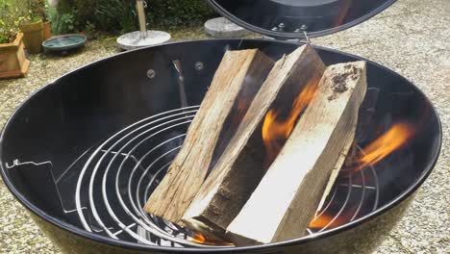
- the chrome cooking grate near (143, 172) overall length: 44.4 cm.
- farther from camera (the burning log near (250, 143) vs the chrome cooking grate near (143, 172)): The chrome cooking grate.
